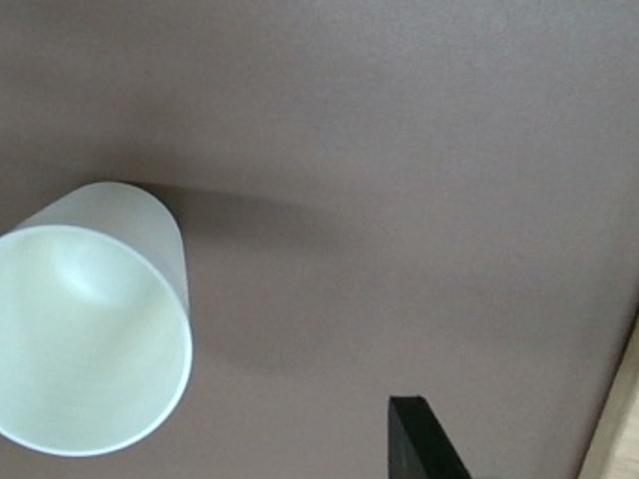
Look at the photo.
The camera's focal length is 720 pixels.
To put the white cup near (66, 315) at the image centre by sliding the object itself, should it move right or left?
Right

During a left-to-right gripper sweep in the camera's view, is the white cup near (66, 315) reached before or after the gripper's present spot?
Before

